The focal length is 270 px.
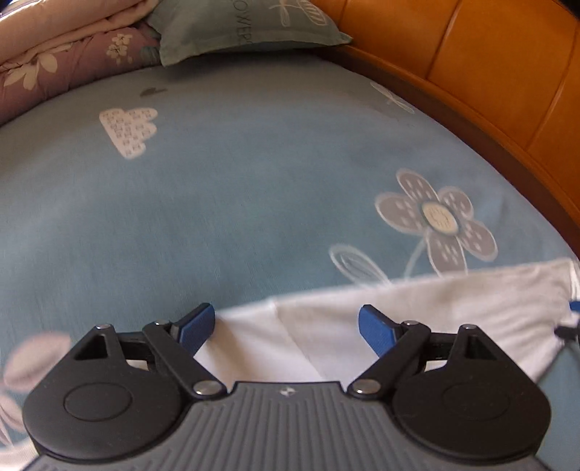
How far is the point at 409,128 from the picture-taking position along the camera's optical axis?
0.388m

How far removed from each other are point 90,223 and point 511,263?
424mm

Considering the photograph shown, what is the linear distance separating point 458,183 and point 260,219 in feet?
0.936

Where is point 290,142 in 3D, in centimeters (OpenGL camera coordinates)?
(0.4, 10.9, -28.0)

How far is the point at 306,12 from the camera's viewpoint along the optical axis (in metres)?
0.430

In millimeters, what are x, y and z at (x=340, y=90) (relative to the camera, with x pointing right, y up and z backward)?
(96, 277, -427)

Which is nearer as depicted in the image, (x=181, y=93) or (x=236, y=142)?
(x=236, y=142)

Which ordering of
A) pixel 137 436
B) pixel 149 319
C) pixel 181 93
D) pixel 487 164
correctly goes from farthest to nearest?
1. pixel 487 164
2. pixel 181 93
3. pixel 149 319
4. pixel 137 436

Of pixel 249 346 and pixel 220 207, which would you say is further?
pixel 220 207

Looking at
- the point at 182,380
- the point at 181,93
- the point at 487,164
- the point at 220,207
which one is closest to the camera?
the point at 182,380

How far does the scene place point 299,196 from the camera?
231 mm

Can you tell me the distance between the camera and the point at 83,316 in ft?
0.425

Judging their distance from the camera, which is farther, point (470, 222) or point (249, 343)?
point (470, 222)

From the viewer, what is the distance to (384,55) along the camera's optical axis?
0.491 meters

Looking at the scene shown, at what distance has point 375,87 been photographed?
1.605ft

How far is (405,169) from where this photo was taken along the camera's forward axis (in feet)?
0.993

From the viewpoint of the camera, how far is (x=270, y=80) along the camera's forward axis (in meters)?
0.393

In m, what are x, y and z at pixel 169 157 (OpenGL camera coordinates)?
(-0.112, 0.082, -0.231)

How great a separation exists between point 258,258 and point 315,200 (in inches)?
3.16

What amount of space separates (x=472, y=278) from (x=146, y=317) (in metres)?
0.267

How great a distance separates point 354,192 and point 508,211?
0.277m

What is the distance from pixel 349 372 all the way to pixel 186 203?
168 millimetres

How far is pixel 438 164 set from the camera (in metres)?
0.335
